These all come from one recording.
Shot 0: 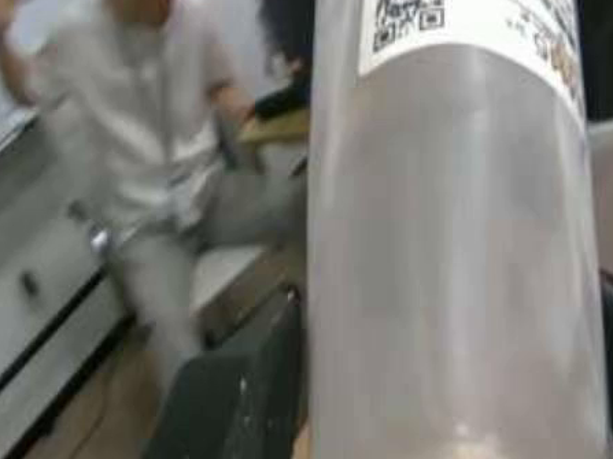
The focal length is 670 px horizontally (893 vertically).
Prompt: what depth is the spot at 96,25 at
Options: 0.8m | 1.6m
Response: 1.6m

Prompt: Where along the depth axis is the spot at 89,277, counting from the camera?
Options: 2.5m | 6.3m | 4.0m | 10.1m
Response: 2.5m

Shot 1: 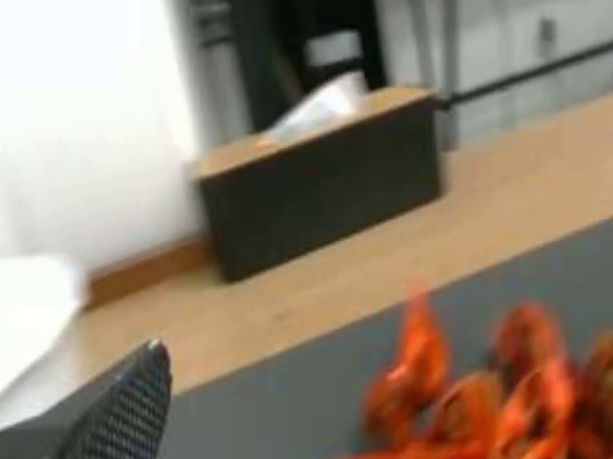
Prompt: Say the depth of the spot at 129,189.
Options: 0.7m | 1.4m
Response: 0.7m

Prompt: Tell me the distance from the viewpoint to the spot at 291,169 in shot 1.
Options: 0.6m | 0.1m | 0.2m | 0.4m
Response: 0.6m

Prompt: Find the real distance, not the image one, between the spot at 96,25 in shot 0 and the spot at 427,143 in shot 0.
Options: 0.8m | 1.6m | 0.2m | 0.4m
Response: 1.6m

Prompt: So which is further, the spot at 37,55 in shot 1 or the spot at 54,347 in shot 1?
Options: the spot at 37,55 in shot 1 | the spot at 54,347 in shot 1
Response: the spot at 37,55 in shot 1

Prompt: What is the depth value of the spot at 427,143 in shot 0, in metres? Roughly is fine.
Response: 0.1m

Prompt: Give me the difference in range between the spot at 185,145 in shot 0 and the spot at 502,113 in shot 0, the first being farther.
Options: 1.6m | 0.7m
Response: 1.6m

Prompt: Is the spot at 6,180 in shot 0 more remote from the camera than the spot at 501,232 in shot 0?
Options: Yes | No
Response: Yes

